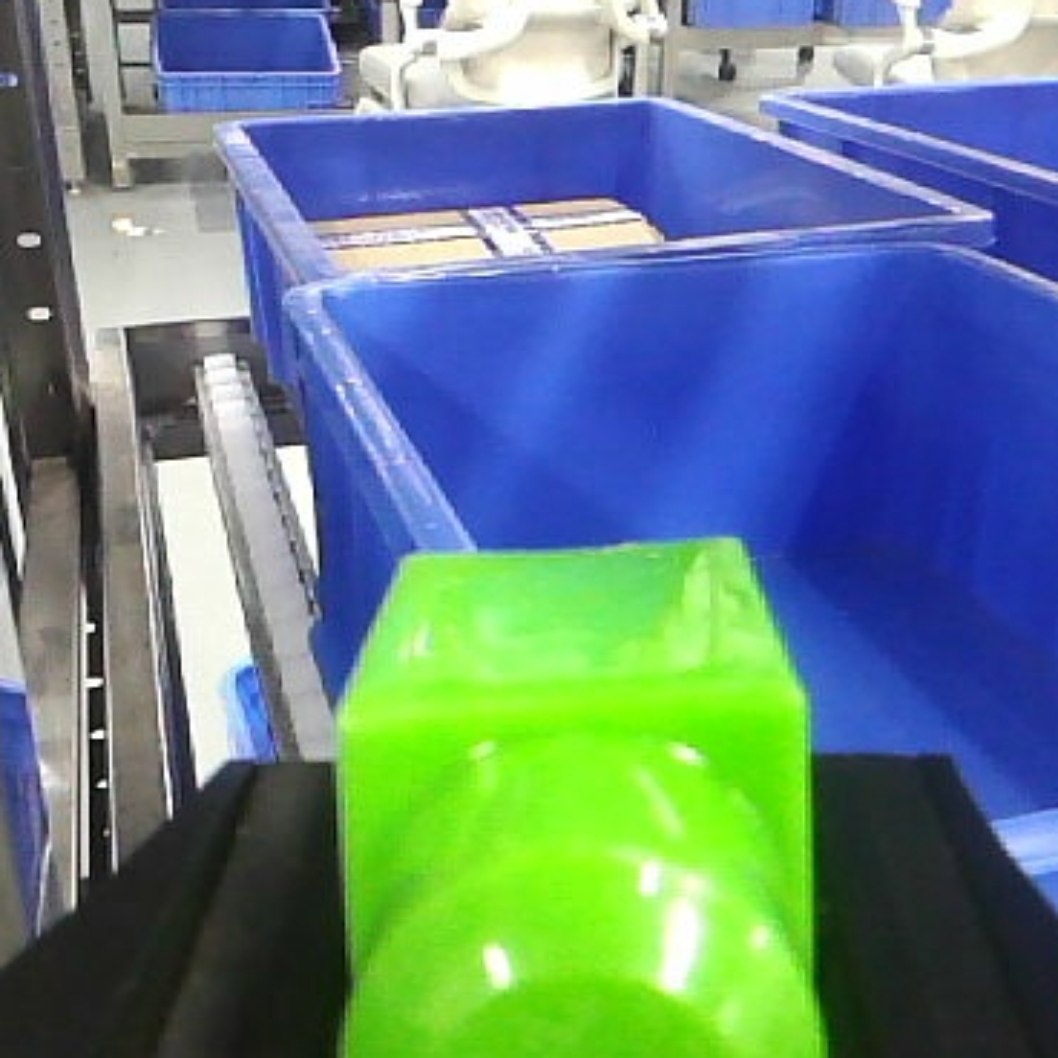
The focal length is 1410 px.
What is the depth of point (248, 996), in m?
0.088
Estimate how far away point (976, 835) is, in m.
0.100
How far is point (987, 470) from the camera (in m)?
0.642
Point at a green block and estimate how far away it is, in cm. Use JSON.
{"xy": [579, 763], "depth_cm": 9.3}
